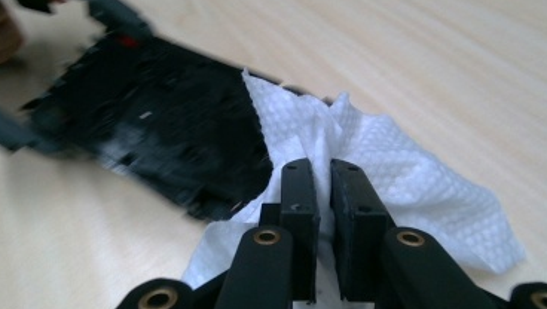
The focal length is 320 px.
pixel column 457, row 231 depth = 10 cm
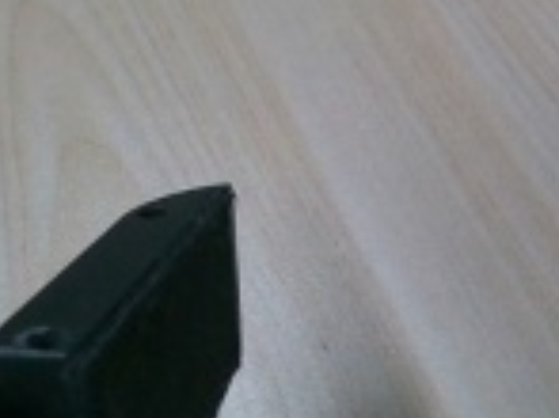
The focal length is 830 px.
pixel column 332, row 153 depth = 14 cm
